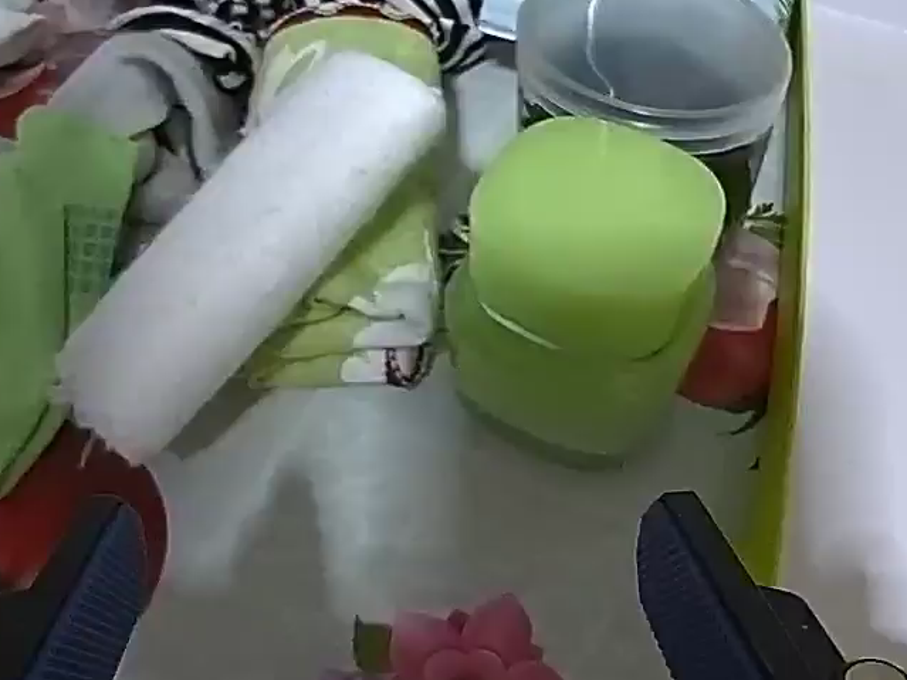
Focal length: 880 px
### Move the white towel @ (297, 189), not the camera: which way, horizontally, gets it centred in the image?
right

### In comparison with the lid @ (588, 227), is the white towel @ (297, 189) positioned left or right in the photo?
left

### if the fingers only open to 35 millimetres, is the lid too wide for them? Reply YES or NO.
YES

